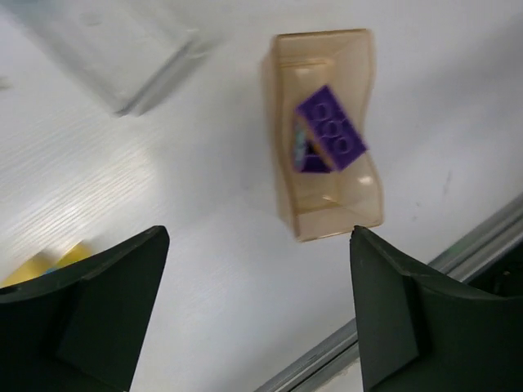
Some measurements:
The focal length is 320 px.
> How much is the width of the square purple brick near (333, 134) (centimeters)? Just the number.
3.3
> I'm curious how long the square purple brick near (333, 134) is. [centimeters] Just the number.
6.1
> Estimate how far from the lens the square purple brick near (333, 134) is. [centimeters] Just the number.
25.2
